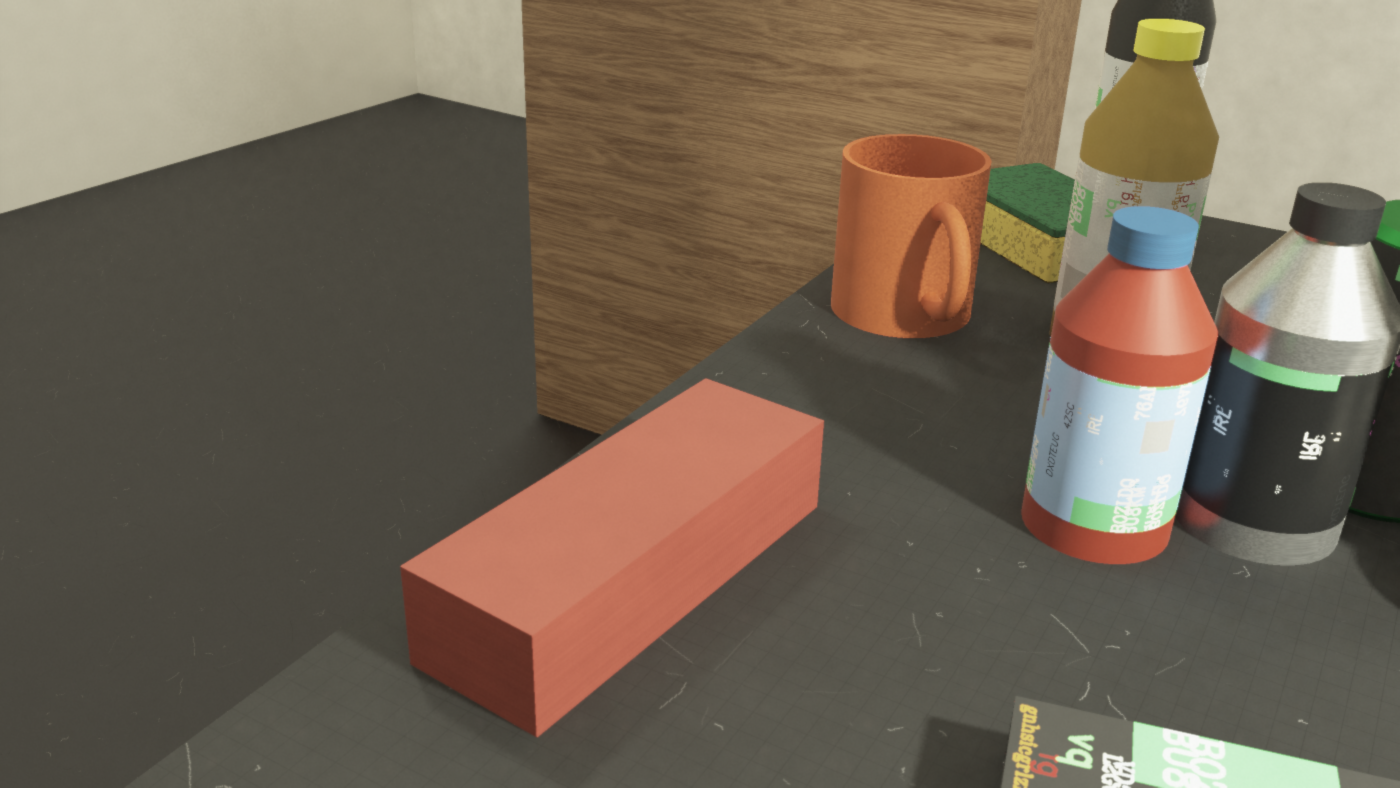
[request] The bottle near [1294, 385] vs the mug near [908, 234], which is nearer the lens?
[reply] bottle
[request] What's the distance to point [602, 662] from the camera position (centimeters)? Digits only.
[reply] 43.6
[request] Tell which is farther away: the block near [608, 551] or point [1259, 43].
[reply] point [1259, 43]
[request] Depth reading at point [474, 681] (centimeters)? Digits only.
[reply] 42.6
[request] Okay, point [1009, 212] versus point [475, 563]: which one's closer to the camera?
[reply] point [475, 563]
[request] Which object lies further away from the lens, point [906, 561] or point [853, 216]?
[reply] point [853, 216]
[request] How far apart are point [853, 216] and the block near [608, 551] in real space, point to point (centimeters)? Digits only.
[reply] 30.1
[request] Estimate the real-world distance between the bottle near [1294, 385] and point [1259, 43]. I need it in centimeters. Digits only.
[reply] 241.4
